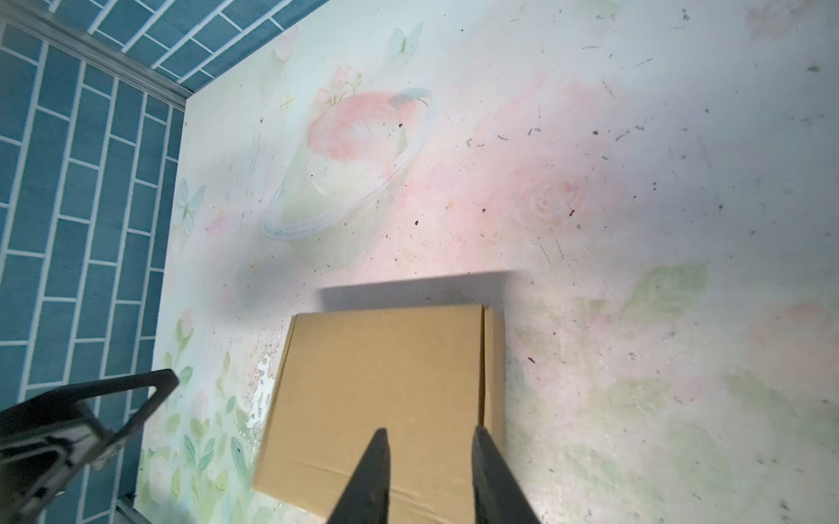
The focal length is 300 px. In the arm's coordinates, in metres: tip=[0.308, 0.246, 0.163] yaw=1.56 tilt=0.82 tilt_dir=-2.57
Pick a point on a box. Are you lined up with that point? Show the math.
Box: at (400, 370)
Spot straight below the gripper: (526, 380)
Offset right in the picture ≈ -0.078 m
Offset up in the picture ≈ 0.008 m
Picture right, in the arm's axes = (cos(yaw), sin(yaw)) = (cos(1.56), sin(1.56)) = (0.011, 1.000)
Picture up, in the arm's axes = (-sin(yaw), cos(yaw)) = (-1.000, 0.011)
Move = offset right × picture right + offset up × picture up = -0.078 × (0.011, 1.000) + 0.008 × (-1.000, 0.011) = (-0.009, -0.078) m
New position = tip + move = (0.308, 0.246) + (-0.009, -0.078) = (0.299, 0.168) m
Distance to move = √((-0.009)² + (-0.078)²) = 0.079 m
Lined up (within 0.02 m)? 0.079 ≥ 0.02, so no
